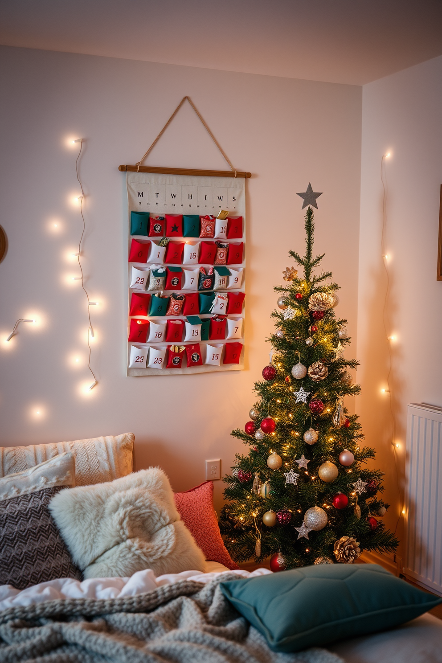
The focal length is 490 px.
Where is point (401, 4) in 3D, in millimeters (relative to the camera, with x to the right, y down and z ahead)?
(649, -1178, 1773)

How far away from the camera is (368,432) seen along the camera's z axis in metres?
2.69

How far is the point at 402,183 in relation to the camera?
7.91ft

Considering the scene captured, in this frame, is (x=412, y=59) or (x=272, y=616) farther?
(x=412, y=59)

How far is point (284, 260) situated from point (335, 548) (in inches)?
53.6

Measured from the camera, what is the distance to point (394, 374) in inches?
97.7

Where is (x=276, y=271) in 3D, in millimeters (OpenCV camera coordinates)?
(284, -309, 2521)

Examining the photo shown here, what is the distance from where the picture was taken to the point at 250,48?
214 cm

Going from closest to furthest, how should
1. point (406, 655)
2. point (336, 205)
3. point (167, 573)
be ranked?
point (406, 655) < point (167, 573) < point (336, 205)

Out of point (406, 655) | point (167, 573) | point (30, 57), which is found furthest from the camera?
point (30, 57)

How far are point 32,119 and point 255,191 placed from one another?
1.06 m

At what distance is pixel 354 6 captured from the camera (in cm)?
180

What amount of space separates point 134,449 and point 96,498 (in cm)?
63

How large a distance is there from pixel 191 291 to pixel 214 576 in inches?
50.3

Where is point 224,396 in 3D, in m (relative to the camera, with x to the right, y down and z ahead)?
(0.02, 0.33, 2.49)

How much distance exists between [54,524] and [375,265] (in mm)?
1936

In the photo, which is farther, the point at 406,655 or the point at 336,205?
the point at 336,205

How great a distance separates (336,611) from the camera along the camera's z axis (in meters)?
1.18

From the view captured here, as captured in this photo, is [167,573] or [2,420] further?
[2,420]

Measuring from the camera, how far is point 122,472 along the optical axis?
2.09m

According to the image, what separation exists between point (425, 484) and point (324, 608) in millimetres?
1257

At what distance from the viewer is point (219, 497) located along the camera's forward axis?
249cm

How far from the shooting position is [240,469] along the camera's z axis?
7.37ft
